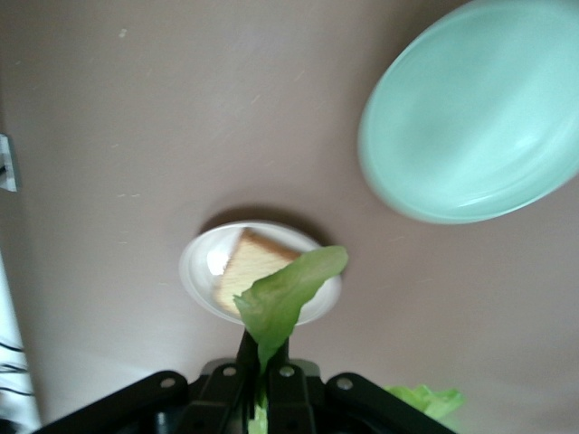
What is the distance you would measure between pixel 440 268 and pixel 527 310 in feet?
0.482

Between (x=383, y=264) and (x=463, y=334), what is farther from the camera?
(x=463, y=334)

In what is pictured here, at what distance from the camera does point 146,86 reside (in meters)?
0.329

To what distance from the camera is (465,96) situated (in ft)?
0.964

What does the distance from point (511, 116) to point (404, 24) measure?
0.404ft

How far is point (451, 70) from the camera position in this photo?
282mm

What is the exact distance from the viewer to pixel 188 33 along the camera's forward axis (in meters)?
0.295

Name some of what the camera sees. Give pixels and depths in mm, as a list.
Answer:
- beige plate (194, 271): 450 mm
- lettuce leaf (289, 295): 148 mm
- mint-green plate (470, 118): 306 mm

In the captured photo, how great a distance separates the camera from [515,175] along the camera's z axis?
332 millimetres

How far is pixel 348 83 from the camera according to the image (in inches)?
12.07

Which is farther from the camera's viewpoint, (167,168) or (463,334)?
(463,334)

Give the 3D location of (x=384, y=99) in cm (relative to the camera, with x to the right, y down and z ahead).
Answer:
(7.8, -10.0, 29.1)

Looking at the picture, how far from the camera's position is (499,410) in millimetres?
642

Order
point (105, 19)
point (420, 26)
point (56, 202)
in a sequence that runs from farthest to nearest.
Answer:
point (56, 202) → point (105, 19) → point (420, 26)

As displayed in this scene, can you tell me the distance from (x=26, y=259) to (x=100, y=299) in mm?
121

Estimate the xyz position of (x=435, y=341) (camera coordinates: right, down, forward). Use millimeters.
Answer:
(219, 188, 531)

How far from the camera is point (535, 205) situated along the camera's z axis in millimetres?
362

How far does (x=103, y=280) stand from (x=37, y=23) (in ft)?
1.168
